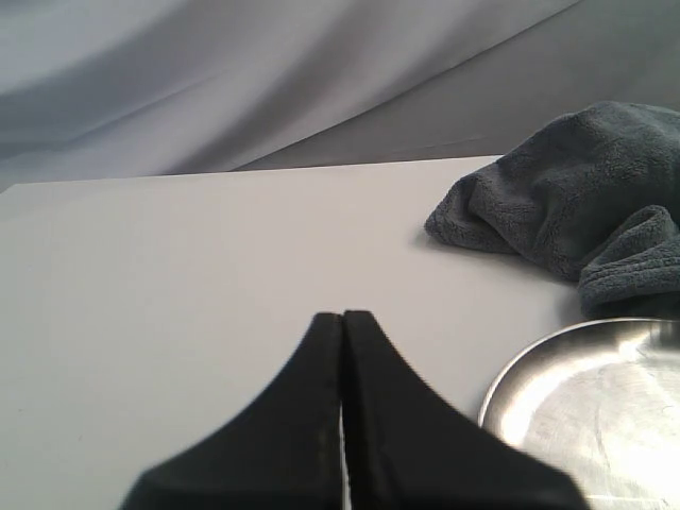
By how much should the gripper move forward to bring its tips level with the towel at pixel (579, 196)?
approx. 12.1 inches

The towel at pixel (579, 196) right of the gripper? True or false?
true

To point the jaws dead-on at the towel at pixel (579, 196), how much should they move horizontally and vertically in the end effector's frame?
right by 7.6 inches and down by 2.0 inches

